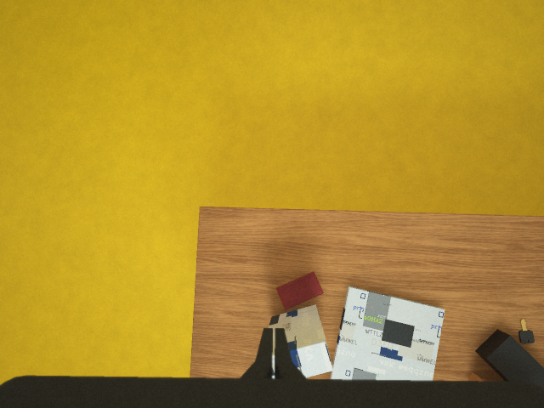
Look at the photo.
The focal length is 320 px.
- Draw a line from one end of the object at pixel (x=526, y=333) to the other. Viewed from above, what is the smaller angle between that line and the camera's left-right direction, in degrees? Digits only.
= 82
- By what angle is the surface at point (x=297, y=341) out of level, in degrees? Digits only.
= 90
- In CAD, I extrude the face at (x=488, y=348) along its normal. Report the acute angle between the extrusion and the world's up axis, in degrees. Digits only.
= 89
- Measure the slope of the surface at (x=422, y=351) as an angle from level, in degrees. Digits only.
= 0
